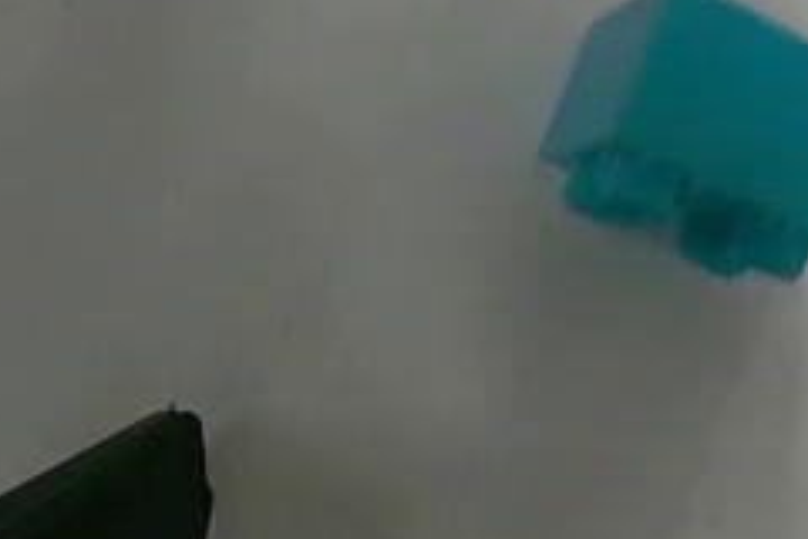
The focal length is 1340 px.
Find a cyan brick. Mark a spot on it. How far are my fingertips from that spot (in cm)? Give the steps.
Where the fingertips would meet: at (552, 441), depth ≈ 14.9 cm
Cyan brick: at (728, 126), depth ≈ 14.1 cm
Forward = object depth − fingertip depth = 14.1 − 14.9 = -0.8 cm
Right of the fingertips ≈ 1.9 cm
Down from the fingertips ≈ -3.4 cm
Total distance = √(forward² + right² + down²) = √((-0.8)² + 1.9² + (-3.4)²) = 4.0 cm
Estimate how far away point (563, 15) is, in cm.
16.6
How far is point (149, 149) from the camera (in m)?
0.15
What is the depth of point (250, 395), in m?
0.16
